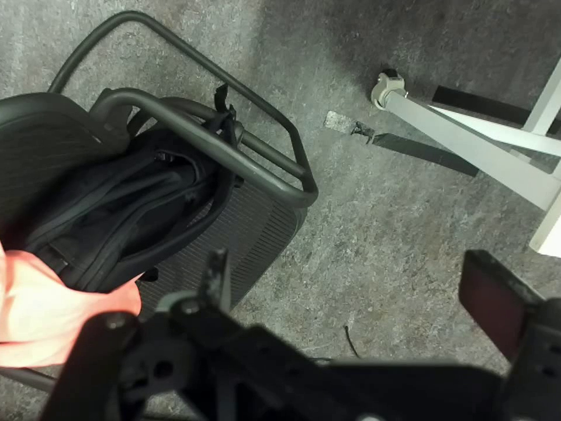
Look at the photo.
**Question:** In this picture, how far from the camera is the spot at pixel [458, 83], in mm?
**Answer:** 1339

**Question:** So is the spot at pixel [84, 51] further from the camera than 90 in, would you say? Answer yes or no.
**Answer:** no

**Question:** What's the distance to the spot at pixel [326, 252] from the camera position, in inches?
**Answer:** 60.9

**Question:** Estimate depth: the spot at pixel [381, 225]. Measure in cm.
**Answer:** 152.5

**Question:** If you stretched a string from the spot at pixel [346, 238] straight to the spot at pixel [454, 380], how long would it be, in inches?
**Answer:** 57.2

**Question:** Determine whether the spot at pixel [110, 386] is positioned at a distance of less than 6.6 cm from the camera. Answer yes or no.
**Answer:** no

